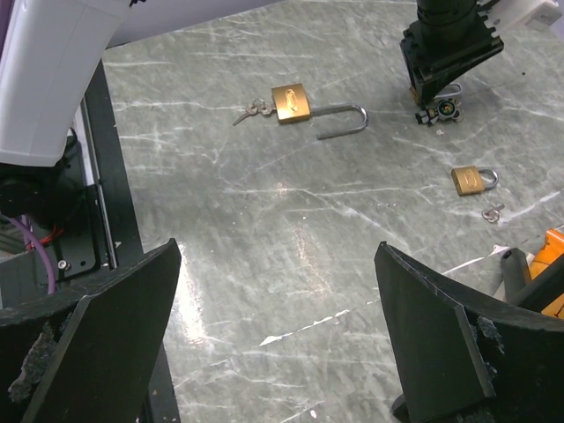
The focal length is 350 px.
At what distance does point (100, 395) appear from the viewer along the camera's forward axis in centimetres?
8.9

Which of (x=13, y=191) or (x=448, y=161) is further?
(x=448, y=161)

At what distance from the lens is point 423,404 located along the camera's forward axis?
97mm

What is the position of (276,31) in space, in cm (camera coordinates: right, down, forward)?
(-2.0, -29.1, 56.2)

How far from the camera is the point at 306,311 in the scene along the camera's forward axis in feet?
1.319

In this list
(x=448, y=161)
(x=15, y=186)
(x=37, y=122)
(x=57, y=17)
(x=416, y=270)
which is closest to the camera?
(x=416, y=270)

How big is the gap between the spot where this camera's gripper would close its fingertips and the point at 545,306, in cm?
24.1

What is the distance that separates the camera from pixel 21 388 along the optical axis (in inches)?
2.54

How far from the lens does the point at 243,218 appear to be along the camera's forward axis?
0.445 m

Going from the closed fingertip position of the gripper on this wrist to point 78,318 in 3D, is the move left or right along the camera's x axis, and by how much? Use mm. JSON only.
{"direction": "left", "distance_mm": 43}

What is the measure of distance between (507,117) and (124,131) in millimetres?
554

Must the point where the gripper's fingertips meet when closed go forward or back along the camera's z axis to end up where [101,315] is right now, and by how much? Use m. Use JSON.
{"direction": "back", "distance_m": 0.060}

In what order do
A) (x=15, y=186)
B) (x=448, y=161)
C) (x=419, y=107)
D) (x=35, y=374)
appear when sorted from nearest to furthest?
1. (x=35, y=374)
2. (x=15, y=186)
3. (x=448, y=161)
4. (x=419, y=107)

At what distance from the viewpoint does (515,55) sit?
1.776 ft

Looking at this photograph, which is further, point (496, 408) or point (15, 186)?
point (15, 186)

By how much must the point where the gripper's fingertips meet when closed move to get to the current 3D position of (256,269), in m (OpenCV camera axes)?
(-0.033, 0.054, 0.272)

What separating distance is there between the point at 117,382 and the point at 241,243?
1.101 feet

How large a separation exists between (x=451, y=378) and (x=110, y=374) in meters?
0.088

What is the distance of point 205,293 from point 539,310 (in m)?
0.328

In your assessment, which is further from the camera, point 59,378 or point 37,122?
point 37,122

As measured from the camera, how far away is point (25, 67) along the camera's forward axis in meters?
0.255

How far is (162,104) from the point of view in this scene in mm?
512

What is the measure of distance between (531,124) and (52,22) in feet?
1.885

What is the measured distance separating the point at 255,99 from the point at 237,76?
2.05 inches

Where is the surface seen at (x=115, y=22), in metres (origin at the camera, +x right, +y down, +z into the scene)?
(-0.125, -0.135, 0.248)

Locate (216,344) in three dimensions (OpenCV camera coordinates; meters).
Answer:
(-0.081, 0.151, 0.390)

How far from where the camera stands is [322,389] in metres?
0.372
